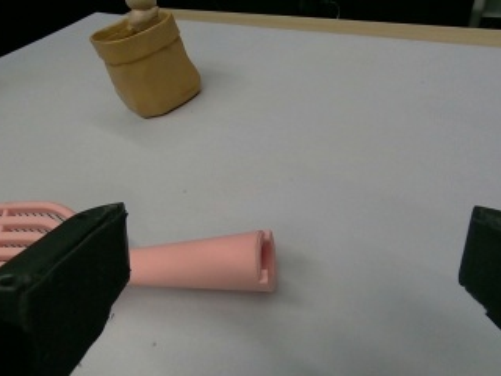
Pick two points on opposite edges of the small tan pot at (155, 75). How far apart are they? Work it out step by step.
Actual size ≈ 7.3 cm
Edges: (112, 80), (183, 47)
Size in the image = sqrt((183 - 112)^2 + (80 - 47)^2) = 78 px
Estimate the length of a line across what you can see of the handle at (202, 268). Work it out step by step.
Actual size ≈ 2.4 cm
Edges: (202, 240), (202, 287)
Size in the image = 287 - 240 = 47 px
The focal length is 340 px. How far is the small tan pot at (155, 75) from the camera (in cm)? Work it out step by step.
Depth = focal length * actual size / size in the image = 340 * 7.3 / 78 = 31.8 cm
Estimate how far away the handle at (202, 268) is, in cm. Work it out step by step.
Depth = focal length * actual size / size in the image = 340 * 2.4 / 47 = 17.4 cm
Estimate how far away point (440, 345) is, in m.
0.15
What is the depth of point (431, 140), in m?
0.24
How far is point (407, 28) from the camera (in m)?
0.39
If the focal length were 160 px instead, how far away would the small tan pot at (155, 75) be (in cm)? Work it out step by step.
Depth = focal length * actual size / size in the image = 160 * 7.3 / 78 = 15.0 cm
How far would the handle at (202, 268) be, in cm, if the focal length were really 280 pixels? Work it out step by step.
Depth = focal length * actual size / size in the image = 280 * 2.4 / 47 = 14.3 cm
